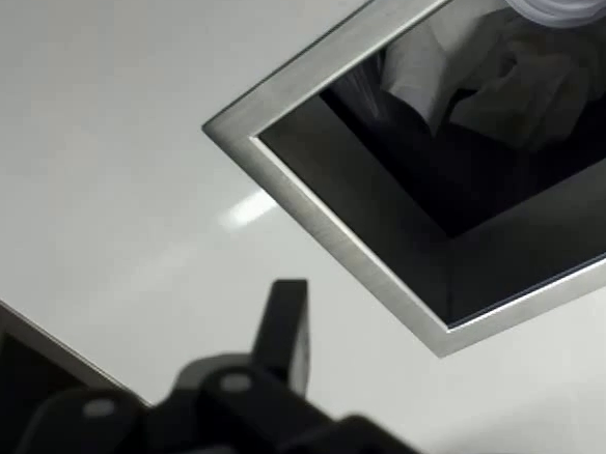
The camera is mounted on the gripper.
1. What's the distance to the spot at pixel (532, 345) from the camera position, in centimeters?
It's about 42.4 centimeters away.
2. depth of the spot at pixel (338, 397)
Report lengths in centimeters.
The spot at pixel (338, 397) sits about 48.1 centimeters away.
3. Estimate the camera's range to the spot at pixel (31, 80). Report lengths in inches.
Around 13.9 inches.
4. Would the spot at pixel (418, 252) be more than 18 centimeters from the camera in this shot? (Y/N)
Y
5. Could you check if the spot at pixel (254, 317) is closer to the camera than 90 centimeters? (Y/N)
Y
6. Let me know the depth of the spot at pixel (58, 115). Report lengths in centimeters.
36.4 centimeters or so.
